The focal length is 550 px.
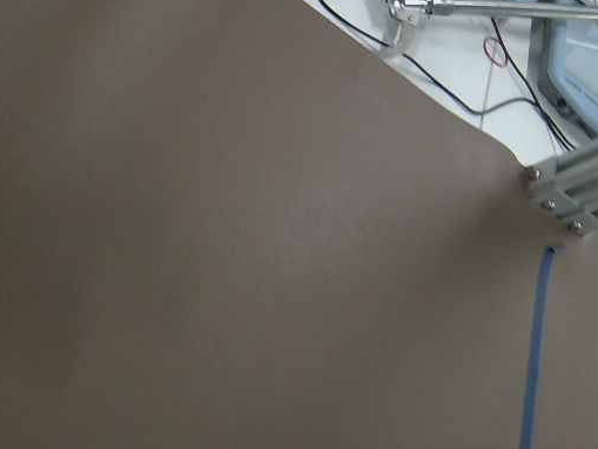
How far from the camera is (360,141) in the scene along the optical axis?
355 millimetres

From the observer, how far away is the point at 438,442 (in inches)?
12.11

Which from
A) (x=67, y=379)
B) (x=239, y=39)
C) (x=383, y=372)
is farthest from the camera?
(x=239, y=39)

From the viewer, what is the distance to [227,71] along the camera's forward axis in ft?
1.041

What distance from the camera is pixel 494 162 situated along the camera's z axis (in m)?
0.421

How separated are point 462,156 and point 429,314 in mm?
130

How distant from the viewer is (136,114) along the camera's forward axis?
27.8 centimetres

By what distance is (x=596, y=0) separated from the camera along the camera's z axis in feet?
2.936

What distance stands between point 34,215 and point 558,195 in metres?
0.356

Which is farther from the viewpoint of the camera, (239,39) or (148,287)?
(239,39)

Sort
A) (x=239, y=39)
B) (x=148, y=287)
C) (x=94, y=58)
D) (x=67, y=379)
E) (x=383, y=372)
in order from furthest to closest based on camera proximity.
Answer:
(x=239, y=39)
(x=383, y=372)
(x=94, y=58)
(x=148, y=287)
(x=67, y=379)

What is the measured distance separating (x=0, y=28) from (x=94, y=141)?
0.219 ft

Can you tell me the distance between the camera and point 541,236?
1.383ft

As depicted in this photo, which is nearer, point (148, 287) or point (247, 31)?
point (148, 287)

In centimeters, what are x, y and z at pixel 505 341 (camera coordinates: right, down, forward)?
(13.8, 7.8, 36.5)

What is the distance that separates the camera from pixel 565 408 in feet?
1.232

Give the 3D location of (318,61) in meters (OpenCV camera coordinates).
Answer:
(0.013, -0.105, 0.360)

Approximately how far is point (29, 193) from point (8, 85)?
0.053m

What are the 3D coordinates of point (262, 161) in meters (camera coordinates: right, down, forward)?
(-0.021, -0.035, 0.309)

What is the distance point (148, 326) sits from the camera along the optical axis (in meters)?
0.244

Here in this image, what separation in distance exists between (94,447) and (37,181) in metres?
0.117

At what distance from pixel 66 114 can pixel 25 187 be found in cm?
4.2

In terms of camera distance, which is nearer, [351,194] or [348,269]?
[348,269]
